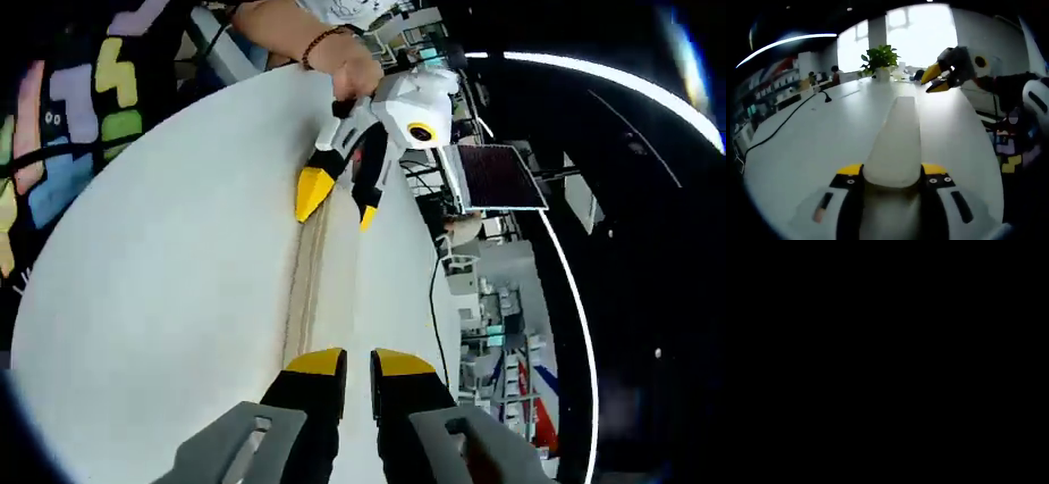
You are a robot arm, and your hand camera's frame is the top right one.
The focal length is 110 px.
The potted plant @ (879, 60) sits 88.1 centimeters from the camera.
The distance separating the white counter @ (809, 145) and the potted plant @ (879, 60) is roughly 94.3 centimeters.
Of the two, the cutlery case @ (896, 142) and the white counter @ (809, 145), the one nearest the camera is the cutlery case.
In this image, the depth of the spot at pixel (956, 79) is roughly 17.4 centimeters.
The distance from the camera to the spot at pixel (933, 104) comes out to 31.8 centimeters.
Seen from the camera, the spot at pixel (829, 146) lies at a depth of 16.2 centimeters.
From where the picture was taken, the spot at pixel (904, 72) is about 158.1 centimeters away.
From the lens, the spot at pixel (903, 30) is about 197.9 centimeters away.
